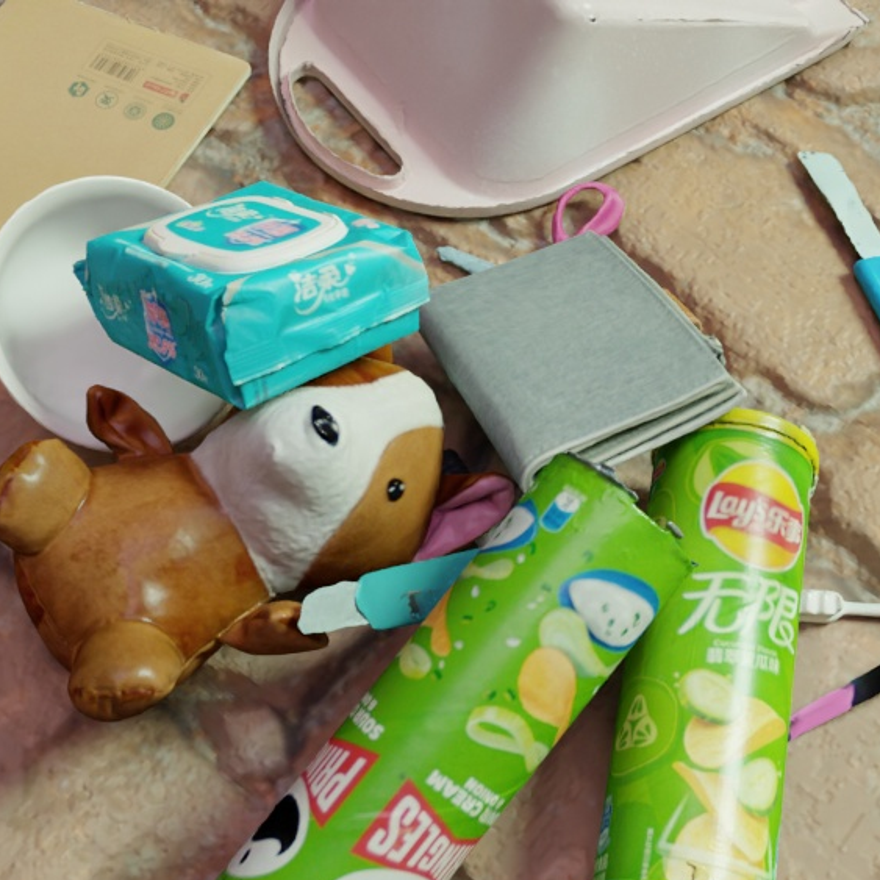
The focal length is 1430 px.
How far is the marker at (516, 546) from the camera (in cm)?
62.1
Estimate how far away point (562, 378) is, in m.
0.593
